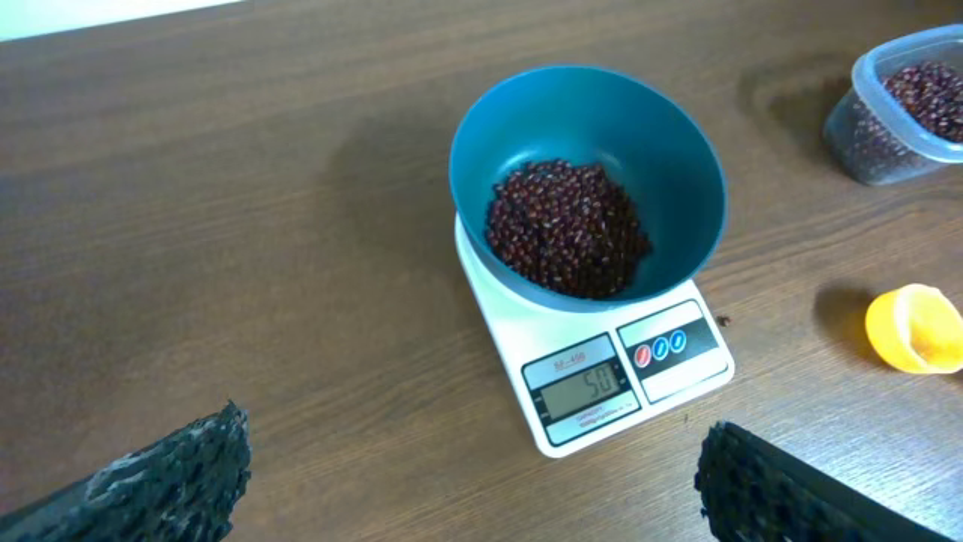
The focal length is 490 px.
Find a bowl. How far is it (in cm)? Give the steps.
Position in the image: (577, 113)
Endpoints: (548, 67), (627, 303)
Size in pixels = √((627 - 548)² + (303 - 67)²) = 249 px
True size ≈ 16.6 cm
Depth = focal length · true size / size in pixels = 490 · 16.6 / 249 = 32.7 cm
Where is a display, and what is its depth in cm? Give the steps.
Position in the image: (587, 386)
Endpoints: (547, 405), (612, 375)
Size in pixels = √((612 - 547)² + (405 - 375)²) = 72 px
True size ≈ 5.0 cm
Depth = focal length · true size / size in pixels = 490 · 5.0 / 72 = 34.0 cm
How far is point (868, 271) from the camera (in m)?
0.406
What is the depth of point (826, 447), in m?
0.342
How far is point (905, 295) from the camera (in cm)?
35.5
